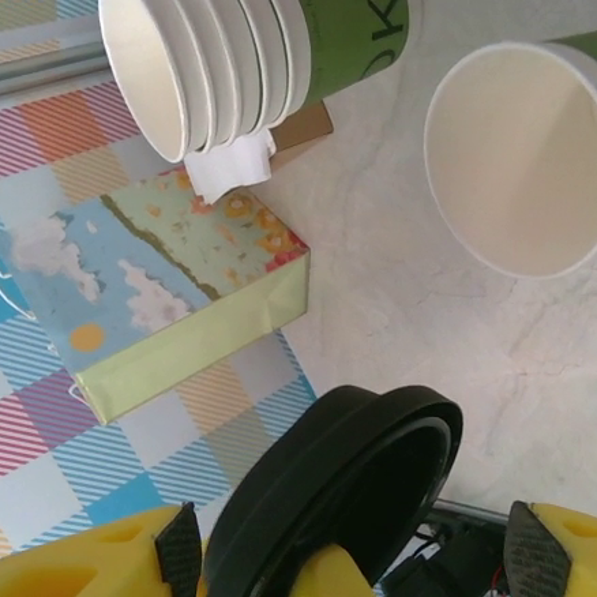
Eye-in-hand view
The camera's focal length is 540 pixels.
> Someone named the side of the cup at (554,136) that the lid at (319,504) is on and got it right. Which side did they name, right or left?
Left.
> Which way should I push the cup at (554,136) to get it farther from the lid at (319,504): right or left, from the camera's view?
Right.
